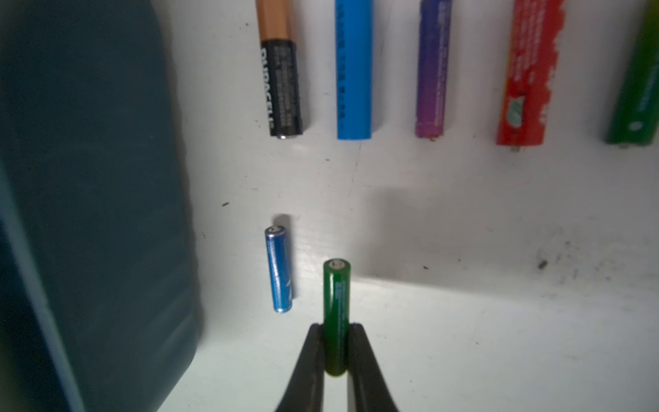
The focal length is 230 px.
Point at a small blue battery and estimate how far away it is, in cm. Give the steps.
Position in the image: (279, 271)
Edges: (275, 225), (282, 312)
Span in the image = sqrt((282 - 275)^2 + (312 - 225)^2) = 87 px
Physical span ≈ 4.4 cm
Depth = focal length * physical span / span in the image = 230 * 4.4 / 87 = 11.6 cm
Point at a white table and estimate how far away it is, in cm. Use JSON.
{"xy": [464, 339], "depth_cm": 11.5}
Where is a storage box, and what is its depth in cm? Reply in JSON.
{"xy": [89, 178], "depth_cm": 7.5}
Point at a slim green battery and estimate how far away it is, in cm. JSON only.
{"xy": [336, 296], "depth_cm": 8.2}
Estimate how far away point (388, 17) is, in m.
0.085
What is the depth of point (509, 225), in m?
0.096
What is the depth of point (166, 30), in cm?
10.3
